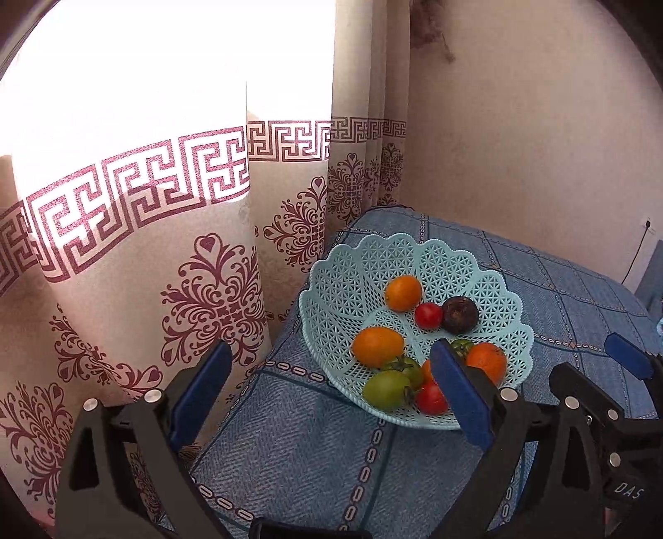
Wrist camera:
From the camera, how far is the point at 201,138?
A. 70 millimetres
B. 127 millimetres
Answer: B
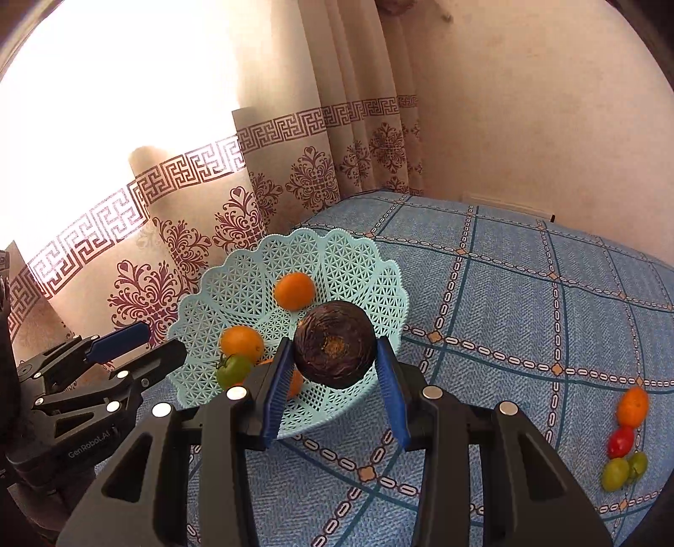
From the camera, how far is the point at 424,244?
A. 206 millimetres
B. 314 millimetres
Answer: B
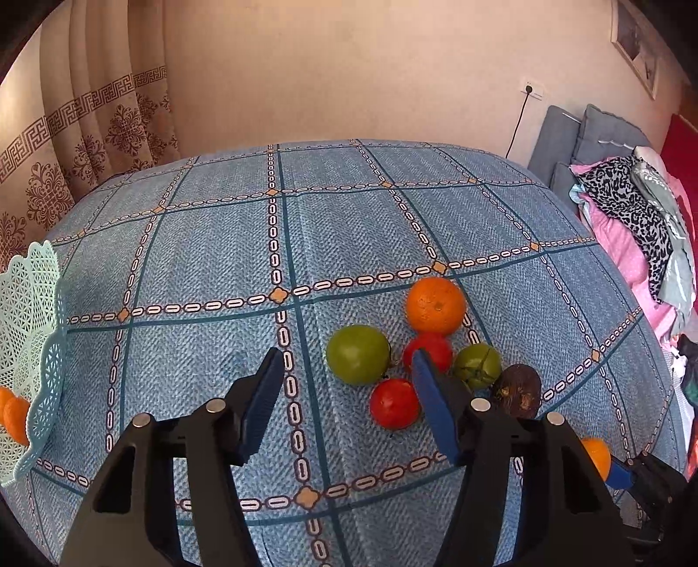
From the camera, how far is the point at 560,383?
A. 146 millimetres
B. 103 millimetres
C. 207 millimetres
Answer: A
